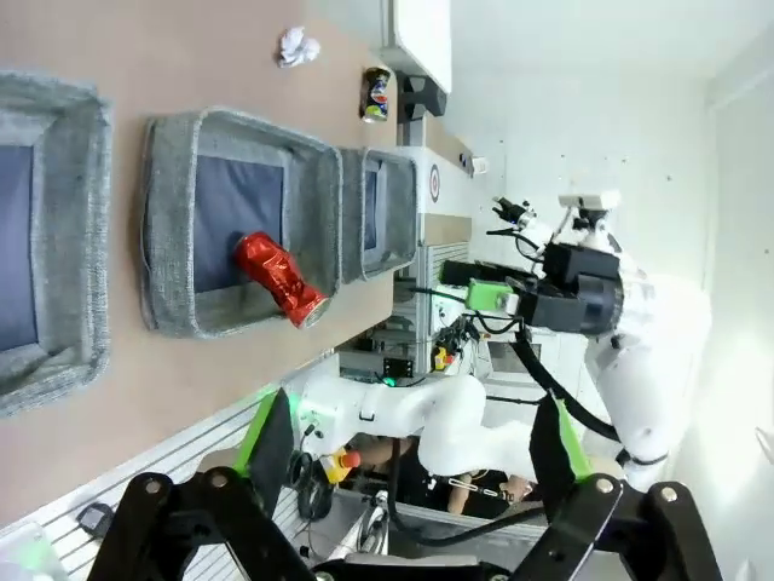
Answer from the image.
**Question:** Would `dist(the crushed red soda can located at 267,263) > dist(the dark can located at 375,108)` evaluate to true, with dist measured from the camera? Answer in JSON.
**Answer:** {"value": "no"}

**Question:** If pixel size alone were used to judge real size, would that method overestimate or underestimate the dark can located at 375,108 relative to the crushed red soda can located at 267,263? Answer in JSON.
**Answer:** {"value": "underestimate"}

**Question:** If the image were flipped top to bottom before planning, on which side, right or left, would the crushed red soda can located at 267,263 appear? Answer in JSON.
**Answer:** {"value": "left"}

